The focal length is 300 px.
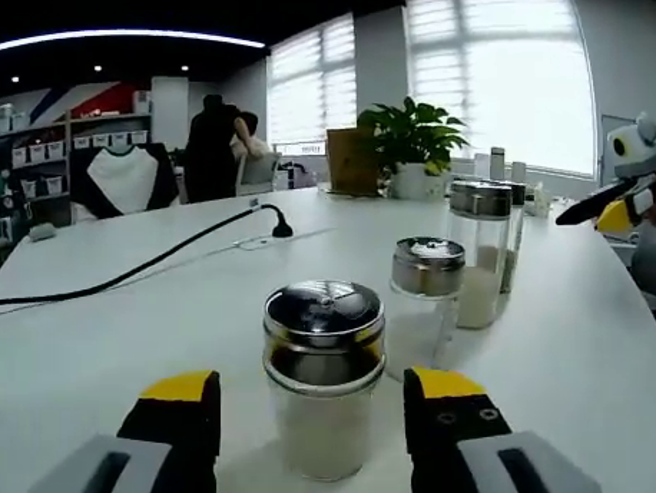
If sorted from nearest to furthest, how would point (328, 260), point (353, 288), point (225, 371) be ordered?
1. point (353, 288)
2. point (225, 371)
3. point (328, 260)

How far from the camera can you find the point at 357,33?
8.733 ft

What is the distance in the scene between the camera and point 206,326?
0.239 metres

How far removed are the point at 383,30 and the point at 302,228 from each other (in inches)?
114.56

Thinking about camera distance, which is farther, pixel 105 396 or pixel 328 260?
pixel 328 260

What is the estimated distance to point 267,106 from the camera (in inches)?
159.07

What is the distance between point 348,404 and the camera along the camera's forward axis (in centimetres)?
9.7

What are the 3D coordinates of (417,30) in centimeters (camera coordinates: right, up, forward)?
(88.6, 205.5, 225.0)

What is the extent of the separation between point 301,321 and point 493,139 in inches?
101.88

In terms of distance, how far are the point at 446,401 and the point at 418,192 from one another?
95.6cm

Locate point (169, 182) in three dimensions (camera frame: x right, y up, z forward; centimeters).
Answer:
(-64.2, 25.8, 108.2)

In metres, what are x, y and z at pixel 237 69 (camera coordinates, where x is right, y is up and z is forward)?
(-1.563, 3.089, 4.424)

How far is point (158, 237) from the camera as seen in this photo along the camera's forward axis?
1.718 feet

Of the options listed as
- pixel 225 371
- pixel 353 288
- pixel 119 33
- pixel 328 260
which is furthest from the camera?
pixel 119 33

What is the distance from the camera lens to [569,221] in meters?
0.307

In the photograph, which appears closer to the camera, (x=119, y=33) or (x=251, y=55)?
(x=119, y=33)

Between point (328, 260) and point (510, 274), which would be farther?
point (328, 260)

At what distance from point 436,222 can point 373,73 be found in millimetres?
2656

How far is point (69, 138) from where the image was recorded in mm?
2941

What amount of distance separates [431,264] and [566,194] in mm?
2392

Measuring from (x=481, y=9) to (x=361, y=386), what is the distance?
9.833 ft

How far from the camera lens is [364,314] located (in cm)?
9.6

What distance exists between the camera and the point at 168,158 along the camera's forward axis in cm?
109.2
